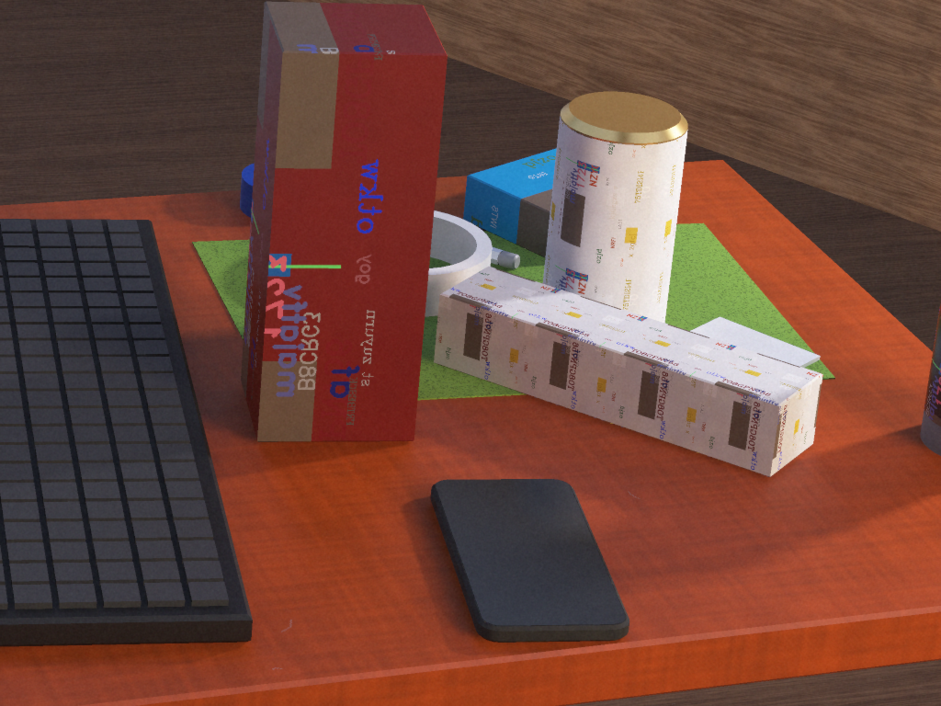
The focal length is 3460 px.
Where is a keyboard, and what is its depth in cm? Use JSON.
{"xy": [104, 449], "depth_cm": 161.3}
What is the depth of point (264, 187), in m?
1.646
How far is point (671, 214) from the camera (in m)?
1.780
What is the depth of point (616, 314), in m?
1.745
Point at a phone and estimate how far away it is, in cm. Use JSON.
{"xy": [527, 561], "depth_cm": 156.8}
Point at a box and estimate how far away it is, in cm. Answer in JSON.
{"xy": [629, 370], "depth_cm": 170.5}
